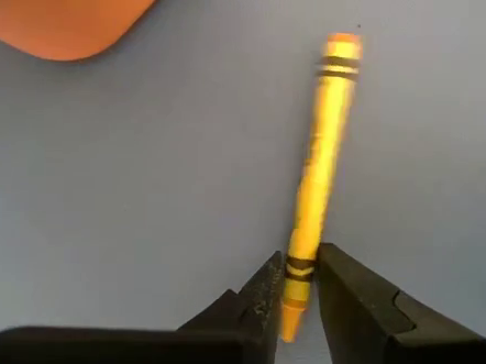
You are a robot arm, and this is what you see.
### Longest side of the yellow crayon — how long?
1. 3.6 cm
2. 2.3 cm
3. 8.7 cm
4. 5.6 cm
3

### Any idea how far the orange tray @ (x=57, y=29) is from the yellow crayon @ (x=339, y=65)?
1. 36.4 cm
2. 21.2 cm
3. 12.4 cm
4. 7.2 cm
4

